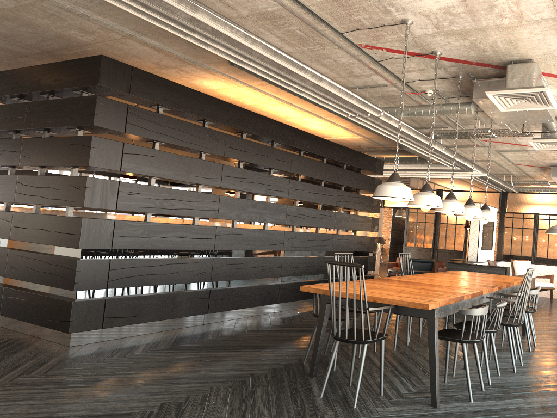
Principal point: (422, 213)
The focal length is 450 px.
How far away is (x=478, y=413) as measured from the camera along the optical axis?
3.32 meters

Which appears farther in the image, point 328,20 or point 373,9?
point 328,20

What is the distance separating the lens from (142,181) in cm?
1056

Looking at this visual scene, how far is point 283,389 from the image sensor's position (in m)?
3.51

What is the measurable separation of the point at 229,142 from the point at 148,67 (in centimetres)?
135

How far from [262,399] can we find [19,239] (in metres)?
3.39

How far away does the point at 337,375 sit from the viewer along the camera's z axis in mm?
3941

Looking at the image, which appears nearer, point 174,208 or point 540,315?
point 174,208

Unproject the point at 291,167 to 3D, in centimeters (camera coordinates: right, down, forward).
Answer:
(-194, -68, 671)

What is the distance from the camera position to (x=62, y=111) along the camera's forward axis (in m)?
4.46

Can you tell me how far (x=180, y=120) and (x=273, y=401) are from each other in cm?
340

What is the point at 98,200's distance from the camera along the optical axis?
4.31 metres

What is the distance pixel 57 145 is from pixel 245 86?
7.47ft

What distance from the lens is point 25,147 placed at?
15.4 feet

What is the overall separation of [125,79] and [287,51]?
5.21ft

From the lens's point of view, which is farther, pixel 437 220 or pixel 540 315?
pixel 437 220

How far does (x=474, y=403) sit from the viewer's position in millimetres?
3531

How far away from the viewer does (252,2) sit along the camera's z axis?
378 cm

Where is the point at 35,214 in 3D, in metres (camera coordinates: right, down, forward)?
(-3.85, 0.01, 4.51)

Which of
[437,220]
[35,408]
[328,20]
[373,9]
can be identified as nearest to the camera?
[35,408]

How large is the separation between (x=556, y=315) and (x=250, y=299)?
17.8ft

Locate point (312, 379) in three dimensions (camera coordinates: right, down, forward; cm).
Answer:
(-92, 139, 381)

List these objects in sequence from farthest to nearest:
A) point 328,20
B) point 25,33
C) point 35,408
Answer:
1. point 25,33
2. point 328,20
3. point 35,408
